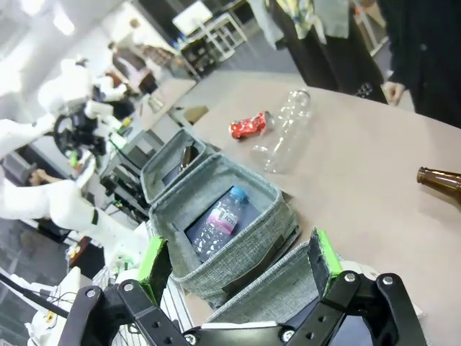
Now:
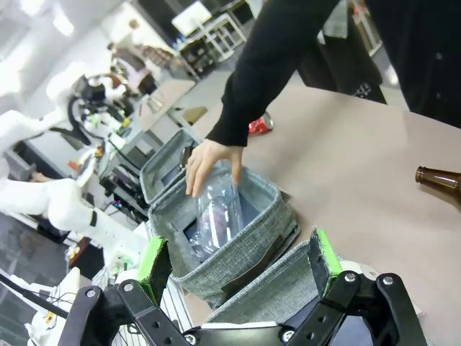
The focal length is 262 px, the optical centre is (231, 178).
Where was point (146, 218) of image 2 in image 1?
[147, 218]
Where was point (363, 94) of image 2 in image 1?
[364, 94]
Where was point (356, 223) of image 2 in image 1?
[357, 223]
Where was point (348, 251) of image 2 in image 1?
[349, 252]
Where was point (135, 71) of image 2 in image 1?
[136, 70]
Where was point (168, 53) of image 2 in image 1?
[168, 53]
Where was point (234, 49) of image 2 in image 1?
[235, 48]
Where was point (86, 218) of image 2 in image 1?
[87, 217]
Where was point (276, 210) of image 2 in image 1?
[277, 211]
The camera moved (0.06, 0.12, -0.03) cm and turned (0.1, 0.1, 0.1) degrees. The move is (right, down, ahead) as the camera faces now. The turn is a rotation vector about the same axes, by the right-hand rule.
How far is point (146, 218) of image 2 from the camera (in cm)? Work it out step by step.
In image 1: (147, 218)
Lens distortion: small
Without the rotation = (147, 218) rotated by (-0.1, -0.1, -0.1) degrees = (147, 219)
Parallax in x = 147 - 146 = 1 px, too small to triangulate
Estimated depth ≈ 237.7 cm
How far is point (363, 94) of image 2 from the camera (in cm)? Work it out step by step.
In image 1: (364, 94)
Lens distortion: too large to triangulate
Estimated depth ≈ 112.8 cm
